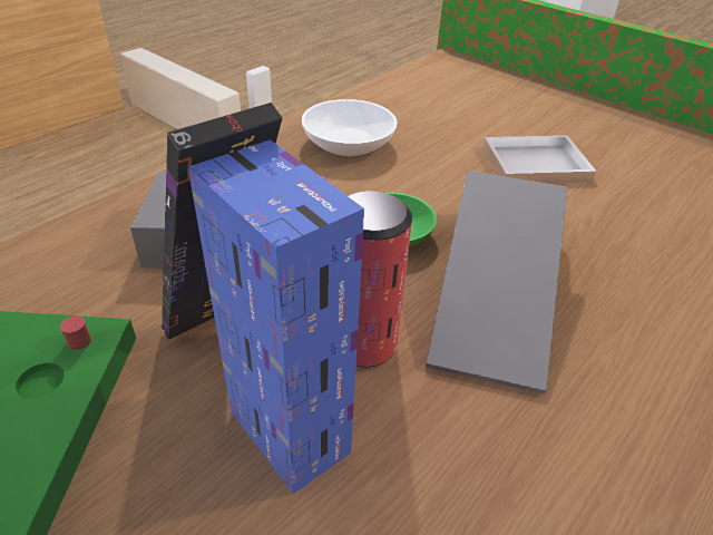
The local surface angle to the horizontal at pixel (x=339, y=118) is 45 deg.
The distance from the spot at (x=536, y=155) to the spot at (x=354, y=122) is 0.233 metres.
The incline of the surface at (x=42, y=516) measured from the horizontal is 90 deg.
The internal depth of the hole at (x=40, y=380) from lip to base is 0.007 metres.
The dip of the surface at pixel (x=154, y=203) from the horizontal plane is 0 deg.
